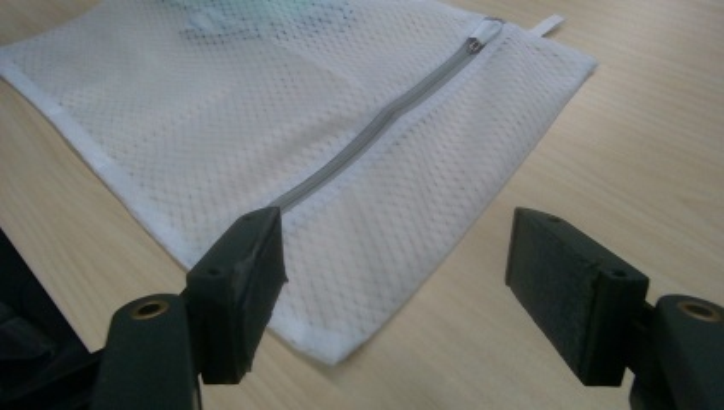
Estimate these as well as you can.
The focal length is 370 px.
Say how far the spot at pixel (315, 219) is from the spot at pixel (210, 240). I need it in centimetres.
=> 5.8 cm
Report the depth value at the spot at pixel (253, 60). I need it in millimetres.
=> 284 mm
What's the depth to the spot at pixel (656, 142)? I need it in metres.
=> 0.227 m
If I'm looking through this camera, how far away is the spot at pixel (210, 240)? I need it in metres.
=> 0.203 m
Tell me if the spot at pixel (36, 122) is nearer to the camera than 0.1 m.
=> no
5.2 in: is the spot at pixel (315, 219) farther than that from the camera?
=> yes
